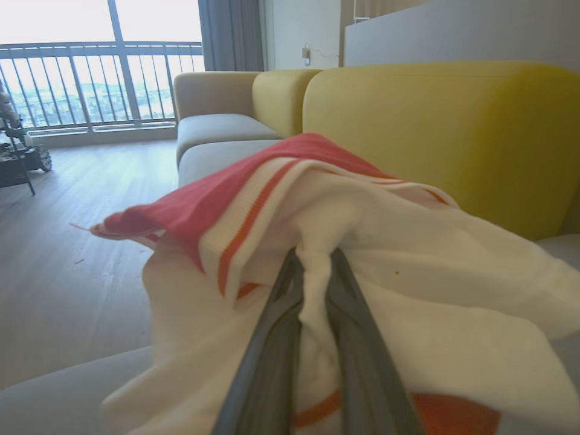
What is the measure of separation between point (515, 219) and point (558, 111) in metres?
0.23

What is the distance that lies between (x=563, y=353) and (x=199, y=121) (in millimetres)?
2249

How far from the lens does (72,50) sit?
123.55 inches

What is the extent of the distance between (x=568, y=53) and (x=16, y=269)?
6.261 ft

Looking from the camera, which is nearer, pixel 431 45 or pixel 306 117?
pixel 431 45

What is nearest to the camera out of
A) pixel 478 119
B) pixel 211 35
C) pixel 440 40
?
pixel 478 119

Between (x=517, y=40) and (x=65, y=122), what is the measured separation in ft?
13.22

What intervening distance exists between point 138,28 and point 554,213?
3949 mm

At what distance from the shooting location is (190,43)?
3.40m

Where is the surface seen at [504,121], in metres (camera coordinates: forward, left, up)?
(0.543, -0.418, 0.188)

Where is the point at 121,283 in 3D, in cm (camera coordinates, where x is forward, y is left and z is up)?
(109.3, 60.6, -23.7)

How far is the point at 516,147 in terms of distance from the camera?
555 mm

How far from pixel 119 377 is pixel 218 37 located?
3.67 metres

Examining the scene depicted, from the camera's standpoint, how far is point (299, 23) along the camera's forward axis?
2.21 m

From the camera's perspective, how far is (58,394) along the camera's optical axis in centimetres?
29.5

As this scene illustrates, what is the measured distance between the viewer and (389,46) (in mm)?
1289

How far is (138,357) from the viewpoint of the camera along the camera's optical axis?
339 millimetres

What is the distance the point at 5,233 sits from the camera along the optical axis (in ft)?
4.86

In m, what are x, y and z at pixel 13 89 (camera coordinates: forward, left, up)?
(3.077, 2.766, 1.282)

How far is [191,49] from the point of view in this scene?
11.236ft

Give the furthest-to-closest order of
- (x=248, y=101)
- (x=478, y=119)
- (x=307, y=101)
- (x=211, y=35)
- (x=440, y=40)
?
(x=211, y=35)
(x=248, y=101)
(x=307, y=101)
(x=440, y=40)
(x=478, y=119)

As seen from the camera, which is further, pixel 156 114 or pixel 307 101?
pixel 156 114

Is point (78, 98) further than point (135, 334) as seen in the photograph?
Yes
